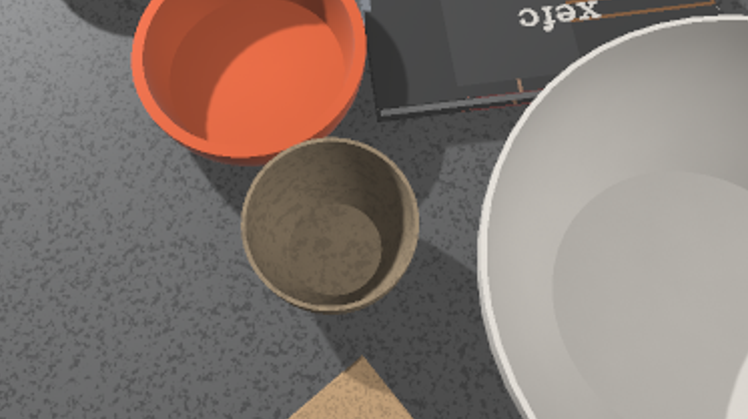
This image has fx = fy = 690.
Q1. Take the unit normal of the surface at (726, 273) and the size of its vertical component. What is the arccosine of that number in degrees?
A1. 0°

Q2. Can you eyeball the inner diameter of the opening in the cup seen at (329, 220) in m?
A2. 0.052 m

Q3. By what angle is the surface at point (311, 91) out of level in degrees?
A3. 0°

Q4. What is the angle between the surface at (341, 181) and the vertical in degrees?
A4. 20°

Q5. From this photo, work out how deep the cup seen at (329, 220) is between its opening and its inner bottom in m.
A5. 0.038 m

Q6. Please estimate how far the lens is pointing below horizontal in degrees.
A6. 74°

